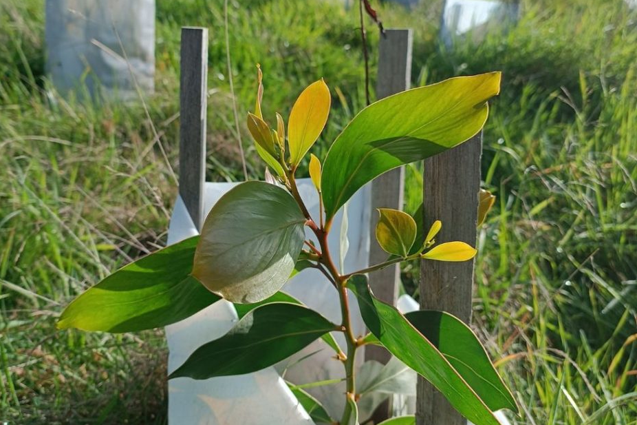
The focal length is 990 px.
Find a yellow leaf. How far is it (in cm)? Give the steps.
Location: (307, 119)
Endpoints: (292, 164), (322, 79)
Size in the image = √((322 - 292)² + (164 - 79)²) = 90 px
True size ≈ 5.3 cm
Depth = focal length · true size / size in the image = 990 · 5.3 / 90 = 58.3 cm
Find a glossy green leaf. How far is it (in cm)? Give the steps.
Location: (404, 133)
Endpoints: (321, 180), (499, 78)
Size in the image = √((499 - 321)² + (180 - 78)²) = 205 px
True size ≈ 12.0 cm
Depth = focal length · true size / size in the image = 990 · 12.0 / 205 = 58.0 cm
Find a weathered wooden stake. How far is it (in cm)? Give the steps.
Location: (391, 178)
Endpoints: (376, 359), (396, 32)
Size in the image = √((396 - 376)² + (359 - 32)²) = 328 px
True size ≈ 25.5 cm
Depth = focal length · true size / size in the image = 990 · 25.5 / 328 = 77.0 cm
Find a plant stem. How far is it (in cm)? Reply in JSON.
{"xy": [347, 335], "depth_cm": 64.6}
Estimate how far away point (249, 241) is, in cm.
55.2
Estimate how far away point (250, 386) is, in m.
0.672
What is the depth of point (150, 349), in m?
0.891
